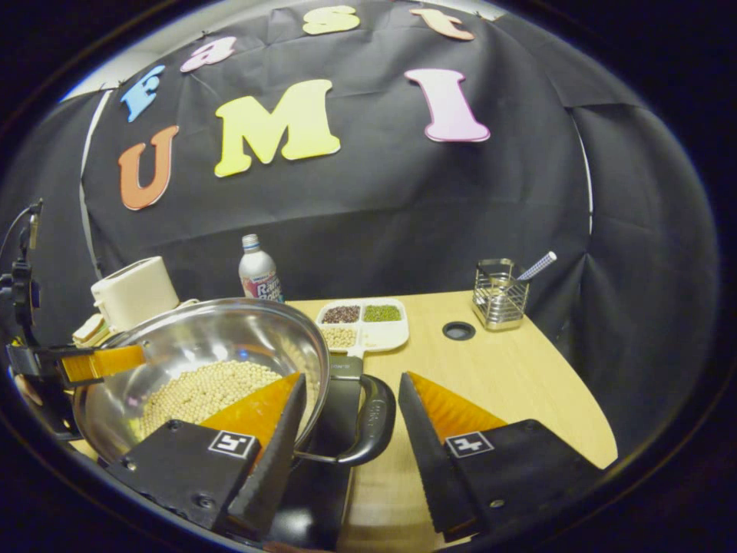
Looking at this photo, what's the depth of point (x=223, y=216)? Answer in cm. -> Roughly 59.3cm from the viewpoint.
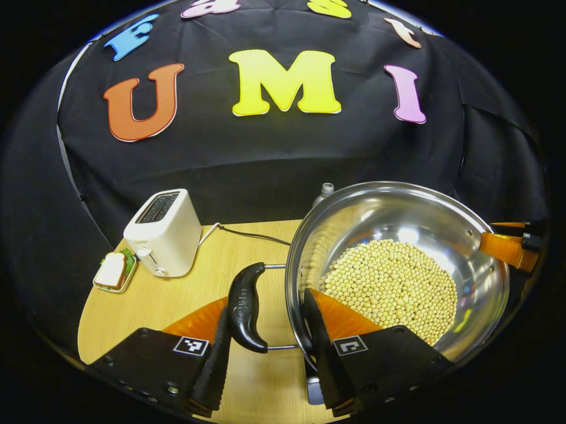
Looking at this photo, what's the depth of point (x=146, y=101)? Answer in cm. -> Roughly 37.9cm from the viewpoint.
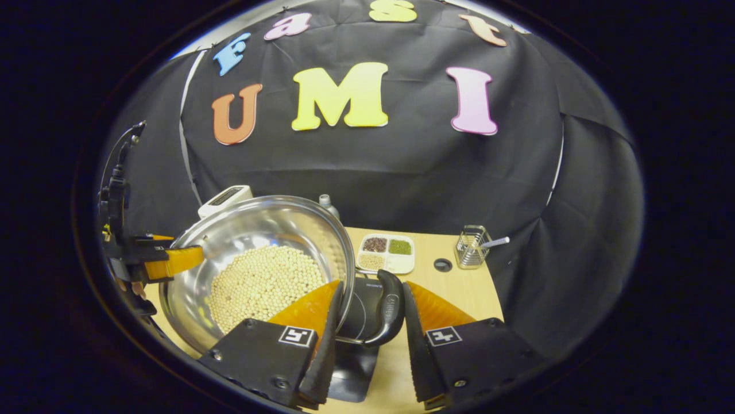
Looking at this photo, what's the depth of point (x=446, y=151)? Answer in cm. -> Roughly 55.5cm from the viewpoint.
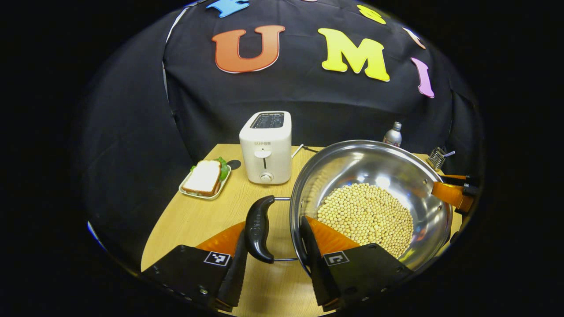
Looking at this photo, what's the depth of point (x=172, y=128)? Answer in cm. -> Roughly 46.6cm from the viewpoint.
